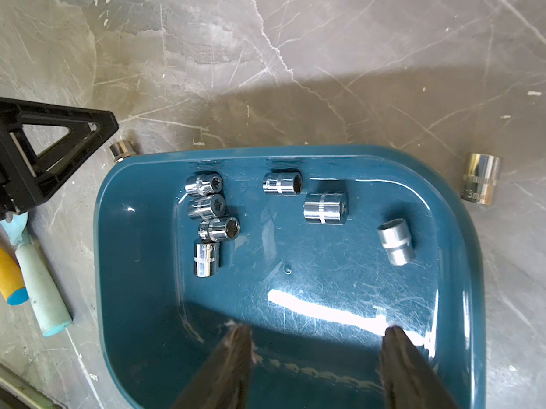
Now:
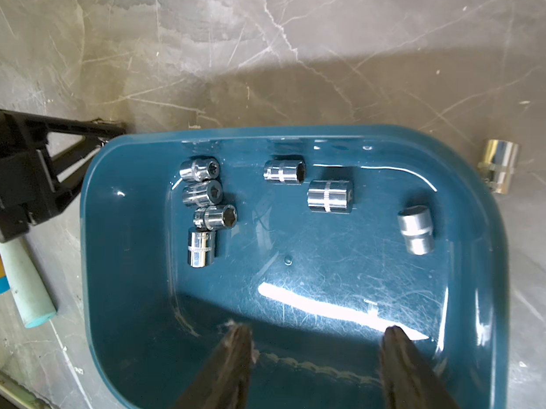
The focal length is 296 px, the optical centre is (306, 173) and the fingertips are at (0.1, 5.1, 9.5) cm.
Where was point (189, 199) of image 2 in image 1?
[194, 212]
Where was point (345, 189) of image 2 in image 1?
[338, 202]
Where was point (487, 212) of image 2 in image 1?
[461, 225]
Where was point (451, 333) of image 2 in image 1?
[441, 338]
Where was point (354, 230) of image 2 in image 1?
[349, 240]
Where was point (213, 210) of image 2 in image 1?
[217, 222]
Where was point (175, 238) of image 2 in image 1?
[182, 249]
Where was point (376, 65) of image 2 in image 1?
[366, 84]
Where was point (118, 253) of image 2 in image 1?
[128, 265]
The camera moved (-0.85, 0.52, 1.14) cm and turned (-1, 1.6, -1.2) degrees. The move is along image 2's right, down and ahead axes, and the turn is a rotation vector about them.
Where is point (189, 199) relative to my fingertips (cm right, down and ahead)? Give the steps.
Match in image 1: (194, 212)
Lens distortion: small
Without the rotation = (194, 212) rotated by (1, -1.6, 1.2) degrees = (184, 205)
Parallax in y = 205 − 199 = 6 px, too small to triangulate
Estimated depth ≈ 22.4 cm
Right of the camera = (x − centre x) × depth / focal length = (189 − 306) × 22.4 / 296 = -8.9 cm
Down from the camera = (y − centre y) × depth / focal length = (199 − 173) × 22.4 / 296 = 2.0 cm
From the fingertips = (right, down, depth) − fingertips = (-8.9, 2.0, 22.4) − (0.1, 5.1, 9.5) = (-9.0, -3.1, 12.9) cm
Between the fingers? no
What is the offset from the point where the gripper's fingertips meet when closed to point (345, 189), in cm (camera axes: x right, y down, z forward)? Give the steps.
Match in image 1: (338, 202)
Lens distortion: small
Without the rotation = (338, 202) rotated by (1, -1.6, 1.2) degrees = (329, 197)
Parallax in x = 329 − 345 = -16 px
Pixels from centre = 329 − 306 = 23 px
Depth = (focal length × move right − pixels from centre × move ahead) / parallax = (296 × (-0.85) − 23 × 1.14) / (-16) = (-251.6 − 26.22) / (-16) = -277.82 / (-16) = 17.4 cm
Right of the camera = (x − centre x) × depth / focal length = (345 − 306) × 17.4 / 296 = 2.3 cm
Down from the camera = (y − centre y) × depth / focal length = (189 − 173) × 17.4 / 296 = 0.9 cm
From the fingertips = (right, down, depth) − fingertips = (2.3, 0.9, 17.4) − (0.1, 5.1, 9.5) = (2.2, -4.2, 7.9) cm
Between the fingers? no
